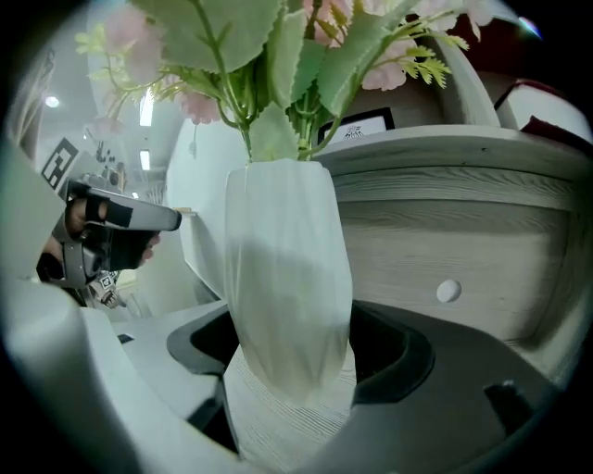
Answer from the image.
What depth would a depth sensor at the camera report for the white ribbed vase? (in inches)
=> 3.0
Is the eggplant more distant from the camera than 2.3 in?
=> Not visible.
